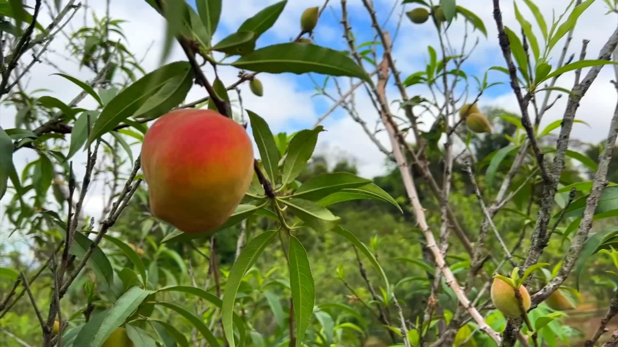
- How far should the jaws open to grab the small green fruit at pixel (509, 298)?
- Around 3.9 centimetres, I'd say.
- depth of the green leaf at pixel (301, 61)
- Roughly 35.6 centimetres.
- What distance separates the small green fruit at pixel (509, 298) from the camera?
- Around 49.1 centimetres.
